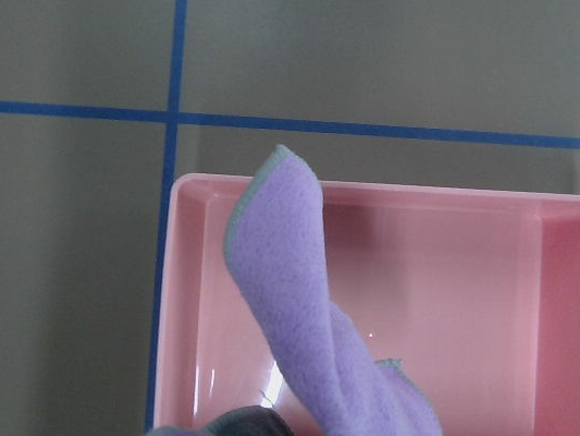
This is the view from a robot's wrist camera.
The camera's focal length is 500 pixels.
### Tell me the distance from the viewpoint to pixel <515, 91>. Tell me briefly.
The z-distance from the camera to pixel <515, 91> is 0.452m.

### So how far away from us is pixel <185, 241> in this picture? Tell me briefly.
Pixel <185, 241> appears at a camera distance of 0.375m.

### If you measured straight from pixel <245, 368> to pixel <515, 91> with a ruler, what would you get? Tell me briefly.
The real-world distance between pixel <245, 368> and pixel <515, 91> is approximately 0.347m.

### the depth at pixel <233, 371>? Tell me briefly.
The distance from the camera to pixel <233, 371> is 0.440m.

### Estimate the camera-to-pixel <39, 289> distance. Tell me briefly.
From the lens, pixel <39, 289> is about 0.440m away.

